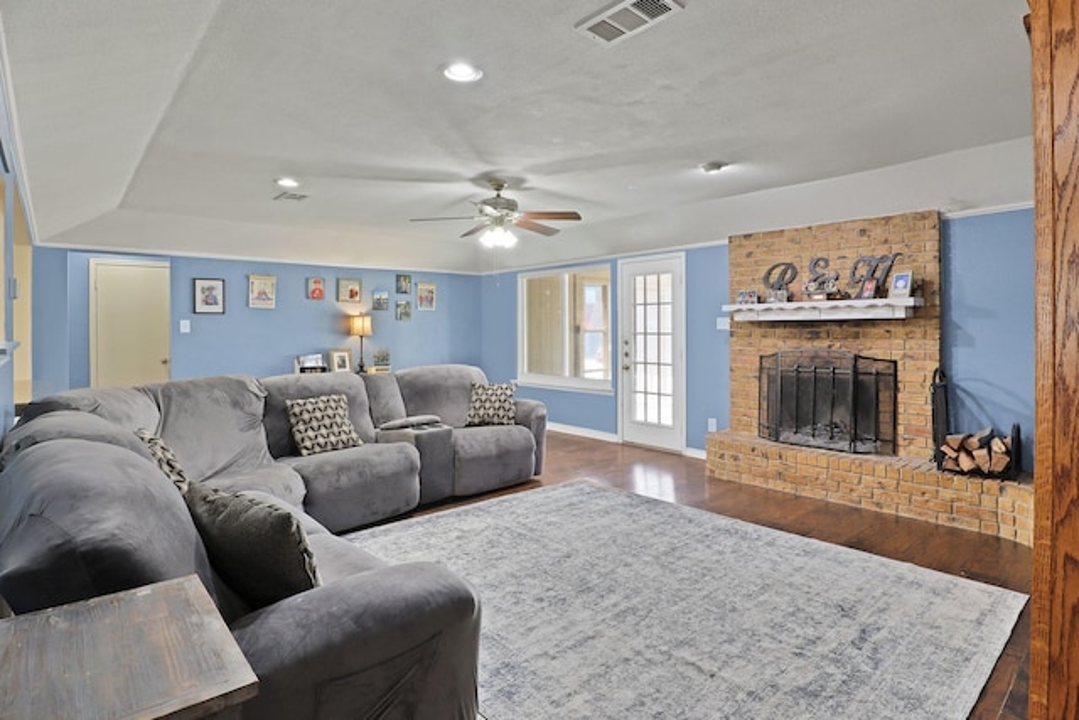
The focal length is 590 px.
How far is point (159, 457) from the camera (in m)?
2.32
